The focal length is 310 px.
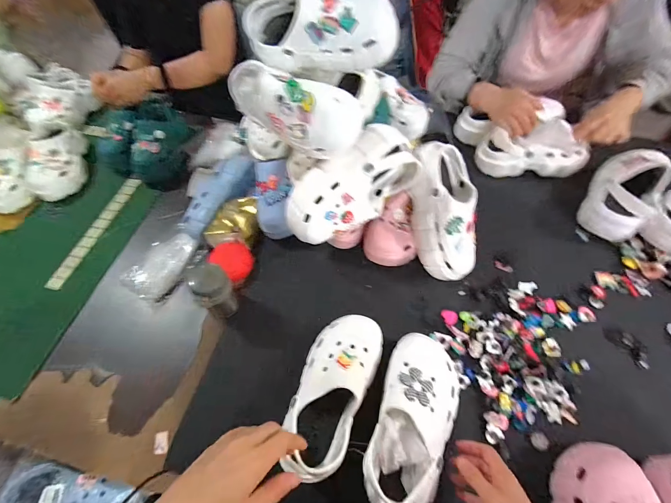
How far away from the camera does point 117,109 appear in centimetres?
93.6

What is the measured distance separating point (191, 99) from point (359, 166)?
777 millimetres

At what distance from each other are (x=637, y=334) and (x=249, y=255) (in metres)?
0.751

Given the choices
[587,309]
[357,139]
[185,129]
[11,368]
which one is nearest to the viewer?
[357,139]

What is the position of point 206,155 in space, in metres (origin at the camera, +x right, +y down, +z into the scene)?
(-0.399, -0.294, 0.953)

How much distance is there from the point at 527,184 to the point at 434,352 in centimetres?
52.9

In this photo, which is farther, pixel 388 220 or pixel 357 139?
pixel 388 220

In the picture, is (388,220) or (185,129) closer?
(388,220)

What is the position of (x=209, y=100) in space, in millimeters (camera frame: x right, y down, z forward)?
(-411, -494, 1010)

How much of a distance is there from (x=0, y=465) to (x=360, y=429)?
38.47 inches

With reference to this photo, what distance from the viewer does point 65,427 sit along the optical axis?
2.059 ft

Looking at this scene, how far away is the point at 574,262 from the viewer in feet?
2.127

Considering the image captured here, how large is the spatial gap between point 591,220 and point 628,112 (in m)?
0.260

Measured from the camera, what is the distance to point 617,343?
561 millimetres

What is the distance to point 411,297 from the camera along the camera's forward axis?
1.970 ft

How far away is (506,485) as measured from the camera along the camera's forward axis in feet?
1.235

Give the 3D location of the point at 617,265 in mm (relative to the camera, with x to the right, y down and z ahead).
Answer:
(572, 29, 627)

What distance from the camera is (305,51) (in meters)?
0.496

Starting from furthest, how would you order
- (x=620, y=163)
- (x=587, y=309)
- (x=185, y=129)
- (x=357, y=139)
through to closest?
1. (x=185, y=129)
2. (x=620, y=163)
3. (x=587, y=309)
4. (x=357, y=139)

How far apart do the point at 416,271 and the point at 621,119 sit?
0.583m

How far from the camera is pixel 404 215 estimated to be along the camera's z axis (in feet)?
2.043

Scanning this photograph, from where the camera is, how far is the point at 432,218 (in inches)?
22.27

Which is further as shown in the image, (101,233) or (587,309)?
(101,233)
